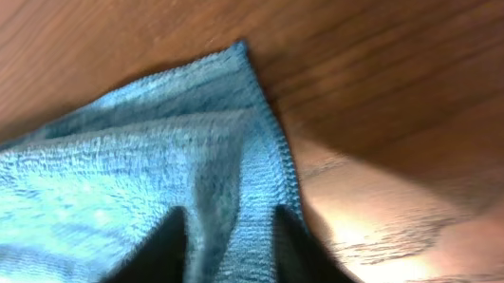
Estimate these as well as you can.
tcp to the cloth at x=47, y=209 along the approach axis, how far
67 mm
distance left right from fingers to the cloth at x=47, y=209?
103 mm left
